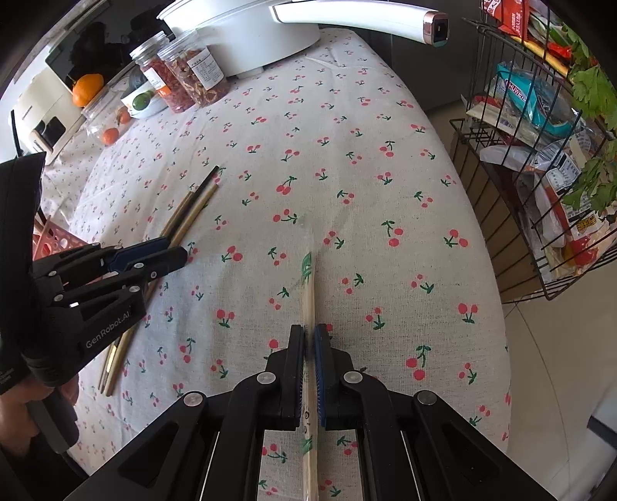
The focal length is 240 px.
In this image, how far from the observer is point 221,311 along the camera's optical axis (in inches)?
5.92

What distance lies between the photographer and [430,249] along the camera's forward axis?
128 mm

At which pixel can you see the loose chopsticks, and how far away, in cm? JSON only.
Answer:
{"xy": [193, 207], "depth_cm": 18.9}

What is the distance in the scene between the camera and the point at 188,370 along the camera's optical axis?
0.142 metres

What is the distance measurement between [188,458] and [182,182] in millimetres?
239

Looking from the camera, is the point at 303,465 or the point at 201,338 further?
the point at 201,338

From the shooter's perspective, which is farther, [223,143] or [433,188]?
[223,143]

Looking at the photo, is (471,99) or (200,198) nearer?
(200,198)

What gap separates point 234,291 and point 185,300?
45 millimetres

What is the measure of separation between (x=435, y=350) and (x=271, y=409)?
0.090 meters

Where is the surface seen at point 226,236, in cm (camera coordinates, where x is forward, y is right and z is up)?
(16.9, -6.3, 2.6)

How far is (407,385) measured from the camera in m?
0.107

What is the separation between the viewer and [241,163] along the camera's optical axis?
19.3cm

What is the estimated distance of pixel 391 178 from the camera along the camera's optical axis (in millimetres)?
152

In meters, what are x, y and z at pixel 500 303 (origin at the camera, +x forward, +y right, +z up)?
(0.112, 0.117, -0.020)

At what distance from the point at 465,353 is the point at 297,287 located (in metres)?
0.106

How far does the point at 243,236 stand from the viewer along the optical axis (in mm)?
166

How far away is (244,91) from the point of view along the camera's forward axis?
0.793 ft
